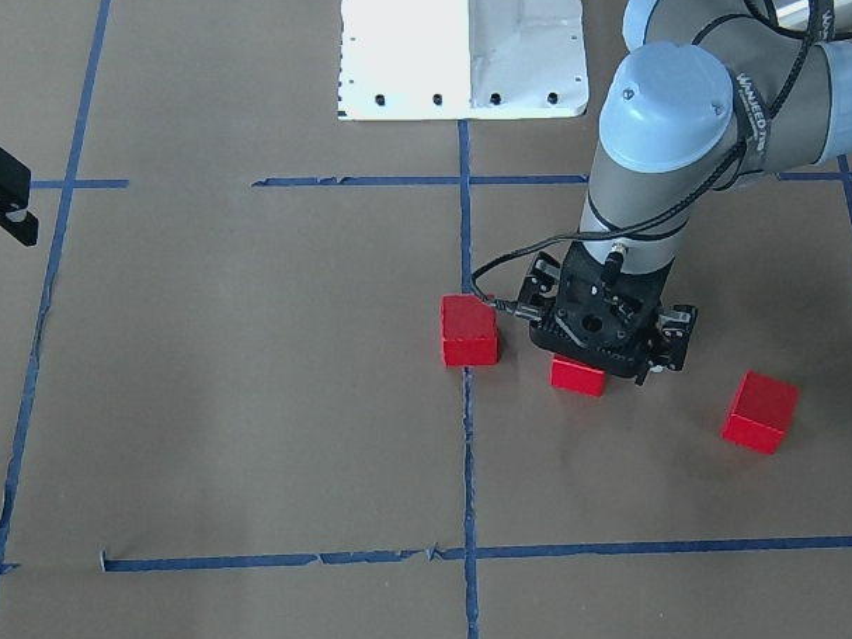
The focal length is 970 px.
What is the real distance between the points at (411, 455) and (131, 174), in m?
0.421
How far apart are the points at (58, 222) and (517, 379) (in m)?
0.485
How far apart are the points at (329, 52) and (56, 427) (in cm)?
49.9
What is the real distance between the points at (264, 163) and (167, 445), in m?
0.320
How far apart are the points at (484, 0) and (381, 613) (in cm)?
61.8
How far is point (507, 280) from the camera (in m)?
0.949
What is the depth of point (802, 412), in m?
0.904
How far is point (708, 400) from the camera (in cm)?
90.6
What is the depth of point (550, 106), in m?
1.025
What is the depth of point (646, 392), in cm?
90.6
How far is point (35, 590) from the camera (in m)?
0.807
